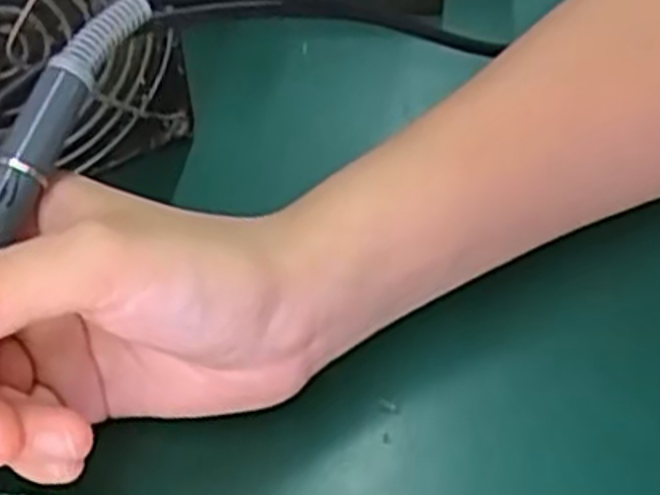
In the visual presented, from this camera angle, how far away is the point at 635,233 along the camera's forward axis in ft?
1.094

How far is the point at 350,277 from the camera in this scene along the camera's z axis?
0.271 meters

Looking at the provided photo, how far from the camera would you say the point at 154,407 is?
28.3 cm

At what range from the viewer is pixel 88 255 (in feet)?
0.758

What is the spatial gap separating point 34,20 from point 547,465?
0.202m

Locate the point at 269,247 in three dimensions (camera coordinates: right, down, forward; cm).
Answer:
(-1.6, 0.0, 26.1)

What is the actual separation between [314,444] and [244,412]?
22 mm

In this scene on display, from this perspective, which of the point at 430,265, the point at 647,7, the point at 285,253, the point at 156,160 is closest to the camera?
the point at 285,253

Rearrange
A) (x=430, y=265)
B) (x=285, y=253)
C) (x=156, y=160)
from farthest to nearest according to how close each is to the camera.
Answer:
(x=156, y=160)
(x=430, y=265)
(x=285, y=253)

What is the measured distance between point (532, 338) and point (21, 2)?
0.612 feet

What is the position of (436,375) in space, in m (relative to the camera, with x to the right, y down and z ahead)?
(0.031, 0.038, 0.298)

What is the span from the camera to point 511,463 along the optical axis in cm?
28.1

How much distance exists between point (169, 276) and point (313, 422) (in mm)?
76

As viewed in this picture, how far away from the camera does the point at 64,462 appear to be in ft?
0.788

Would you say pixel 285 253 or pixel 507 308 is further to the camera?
pixel 507 308

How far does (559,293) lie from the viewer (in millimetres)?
319

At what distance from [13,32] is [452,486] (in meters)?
0.189

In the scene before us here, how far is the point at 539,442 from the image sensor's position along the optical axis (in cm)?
28.7

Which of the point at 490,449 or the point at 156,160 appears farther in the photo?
the point at 156,160

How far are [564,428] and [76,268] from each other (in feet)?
0.483

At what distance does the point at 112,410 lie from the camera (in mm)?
284

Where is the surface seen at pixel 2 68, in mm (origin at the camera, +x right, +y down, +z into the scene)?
(-104, -57, 318)

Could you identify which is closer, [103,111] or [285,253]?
[285,253]
